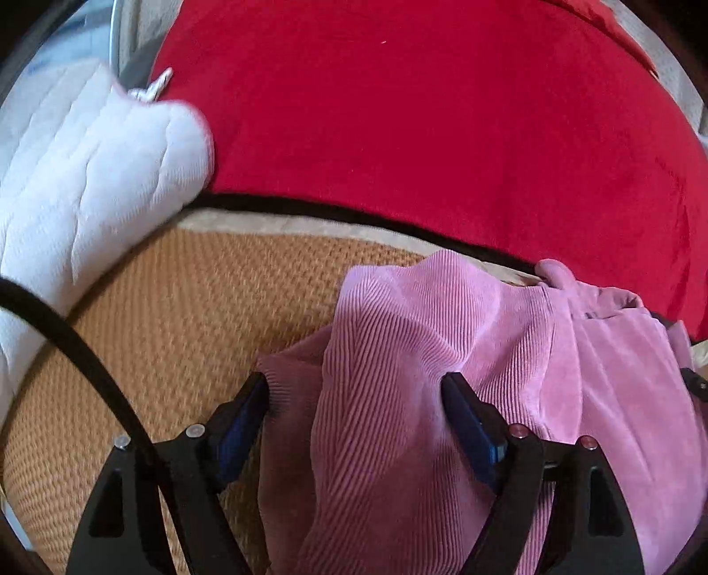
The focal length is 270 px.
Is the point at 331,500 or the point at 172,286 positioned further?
the point at 172,286

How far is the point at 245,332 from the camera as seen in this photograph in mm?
157

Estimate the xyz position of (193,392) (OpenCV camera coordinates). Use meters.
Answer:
(-0.089, 0.050, 0.126)

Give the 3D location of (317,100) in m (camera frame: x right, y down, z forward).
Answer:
(-0.044, -0.245, 0.259)

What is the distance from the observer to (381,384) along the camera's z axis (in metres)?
0.098

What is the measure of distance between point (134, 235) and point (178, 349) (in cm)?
15.8

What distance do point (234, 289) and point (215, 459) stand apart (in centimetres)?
13.8

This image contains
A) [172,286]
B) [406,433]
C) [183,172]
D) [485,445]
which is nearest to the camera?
[485,445]

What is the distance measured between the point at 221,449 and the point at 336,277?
14.4 centimetres

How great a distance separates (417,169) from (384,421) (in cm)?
27.9

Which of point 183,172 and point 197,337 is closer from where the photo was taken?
point 197,337

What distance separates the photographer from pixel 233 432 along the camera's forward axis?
0.244 feet

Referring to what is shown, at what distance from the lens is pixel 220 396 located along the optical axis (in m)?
0.128

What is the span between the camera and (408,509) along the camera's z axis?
0.073 m

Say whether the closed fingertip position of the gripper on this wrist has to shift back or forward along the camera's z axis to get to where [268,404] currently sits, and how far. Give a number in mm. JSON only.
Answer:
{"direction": "back", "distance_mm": 24}

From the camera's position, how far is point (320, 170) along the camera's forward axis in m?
0.281

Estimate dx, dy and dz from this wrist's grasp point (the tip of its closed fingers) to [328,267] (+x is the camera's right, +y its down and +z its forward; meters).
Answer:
(-0.018, -0.061, 0.070)

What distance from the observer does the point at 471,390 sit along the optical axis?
0.095 m

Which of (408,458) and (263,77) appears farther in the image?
(263,77)

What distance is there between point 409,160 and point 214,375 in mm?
287

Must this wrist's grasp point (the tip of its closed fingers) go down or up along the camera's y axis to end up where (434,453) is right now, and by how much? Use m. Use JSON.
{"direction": "down", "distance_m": 0.023}

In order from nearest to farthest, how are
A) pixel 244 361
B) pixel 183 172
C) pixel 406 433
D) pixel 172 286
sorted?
1. pixel 406 433
2. pixel 244 361
3. pixel 172 286
4. pixel 183 172

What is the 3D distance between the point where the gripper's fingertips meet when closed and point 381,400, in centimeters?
3.8

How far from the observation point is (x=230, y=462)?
0.221 feet

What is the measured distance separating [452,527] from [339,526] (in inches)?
1.56

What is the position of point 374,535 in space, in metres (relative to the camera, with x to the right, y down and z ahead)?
(0.007, 0.075, 0.064)

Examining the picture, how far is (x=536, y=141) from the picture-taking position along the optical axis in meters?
0.258
